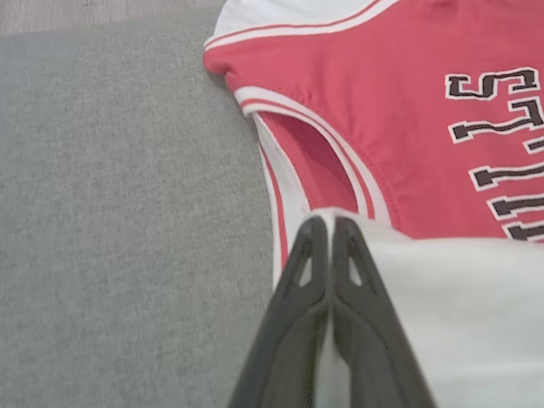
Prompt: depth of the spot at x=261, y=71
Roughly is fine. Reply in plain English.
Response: The estimated depth of the spot at x=261, y=71 from the camera is 0.24 meters.

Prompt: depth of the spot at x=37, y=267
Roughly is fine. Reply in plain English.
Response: The estimated depth of the spot at x=37, y=267 from the camera is 0.21 meters.

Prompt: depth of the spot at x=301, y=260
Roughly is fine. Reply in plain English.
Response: The estimated depth of the spot at x=301, y=260 from the camera is 0.09 meters.

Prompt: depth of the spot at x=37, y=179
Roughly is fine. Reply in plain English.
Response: The estimated depth of the spot at x=37, y=179 from the camera is 0.23 meters.

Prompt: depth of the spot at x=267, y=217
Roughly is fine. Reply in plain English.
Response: The estimated depth of the spot at x=267, y=217 from the camera is 0.21 meters.

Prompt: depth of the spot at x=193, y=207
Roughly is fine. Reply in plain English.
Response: The estimated depth of the spot at x=193, y=207 from the camera is 0.22 meters.

